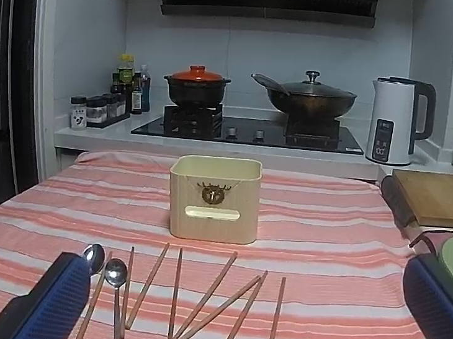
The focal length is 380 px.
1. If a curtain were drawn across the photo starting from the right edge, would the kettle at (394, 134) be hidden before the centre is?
yes
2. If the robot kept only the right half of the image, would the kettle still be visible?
yes
